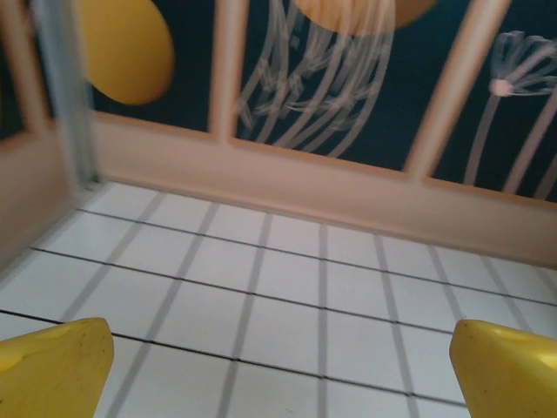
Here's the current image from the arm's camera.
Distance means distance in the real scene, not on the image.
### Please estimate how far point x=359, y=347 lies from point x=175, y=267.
around 26.6 centimetres

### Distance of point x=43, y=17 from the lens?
around 49.7 centimetres

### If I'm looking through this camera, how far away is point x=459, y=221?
around 64.2 centimetres

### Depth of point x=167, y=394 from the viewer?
around 34.0 centimetres

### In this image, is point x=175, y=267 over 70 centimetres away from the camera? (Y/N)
N

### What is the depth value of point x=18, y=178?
around 51.2 centimetres

